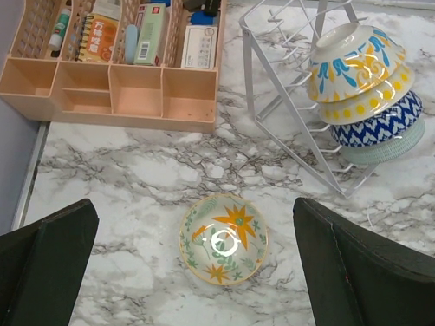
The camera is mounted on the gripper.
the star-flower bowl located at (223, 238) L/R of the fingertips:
right
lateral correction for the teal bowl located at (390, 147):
right
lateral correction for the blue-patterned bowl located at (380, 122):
right
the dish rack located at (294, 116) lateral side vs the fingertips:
right
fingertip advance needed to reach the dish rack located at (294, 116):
25.4 cm
